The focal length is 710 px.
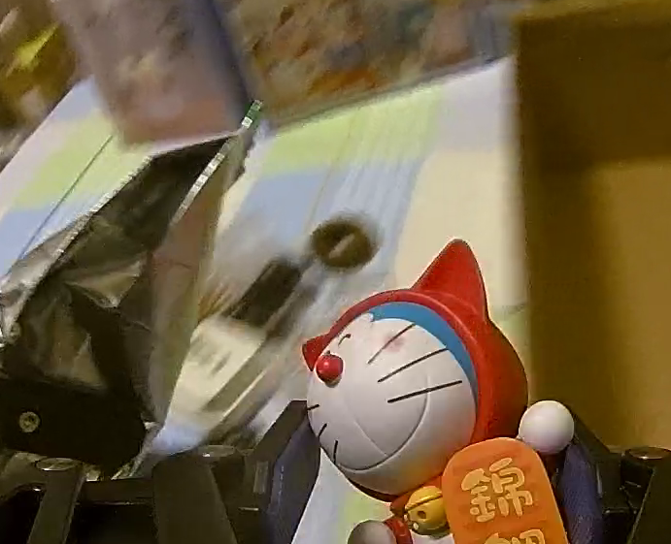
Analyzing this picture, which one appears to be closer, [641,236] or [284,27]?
[641,236]

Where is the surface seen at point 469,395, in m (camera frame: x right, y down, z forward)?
(0.022, 0.021, 0.120)

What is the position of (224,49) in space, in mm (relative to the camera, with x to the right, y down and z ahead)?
(-105, -203, 647)

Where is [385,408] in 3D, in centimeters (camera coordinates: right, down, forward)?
(0.8, 2.3, 11.9)

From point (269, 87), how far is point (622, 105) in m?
0.311

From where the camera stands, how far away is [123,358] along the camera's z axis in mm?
187

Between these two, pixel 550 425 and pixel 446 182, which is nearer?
pixel 550 425

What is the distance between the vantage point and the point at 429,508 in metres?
0.117

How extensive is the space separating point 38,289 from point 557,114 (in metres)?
0.380

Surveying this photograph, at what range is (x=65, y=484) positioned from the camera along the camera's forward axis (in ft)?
0.284

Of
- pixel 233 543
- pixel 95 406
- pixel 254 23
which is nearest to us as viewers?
pixel 233 543

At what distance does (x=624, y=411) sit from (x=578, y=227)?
0.145 m

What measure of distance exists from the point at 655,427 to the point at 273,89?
1.434ft

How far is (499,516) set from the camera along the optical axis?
10.9cm

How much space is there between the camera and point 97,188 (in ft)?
2.217

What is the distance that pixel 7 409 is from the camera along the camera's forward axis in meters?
0.150

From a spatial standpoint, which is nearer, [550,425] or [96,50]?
[550,425]

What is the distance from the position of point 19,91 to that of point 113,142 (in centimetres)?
63.4

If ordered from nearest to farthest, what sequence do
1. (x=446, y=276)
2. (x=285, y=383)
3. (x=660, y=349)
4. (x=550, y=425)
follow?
(x=550, y=425)
(x=446, y=276)
(x=660, y=349)
(x=285, y=383)

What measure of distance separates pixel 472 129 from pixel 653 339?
0.855ft

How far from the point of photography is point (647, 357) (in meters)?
0.362

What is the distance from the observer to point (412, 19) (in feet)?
1.982

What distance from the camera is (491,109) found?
0.587m
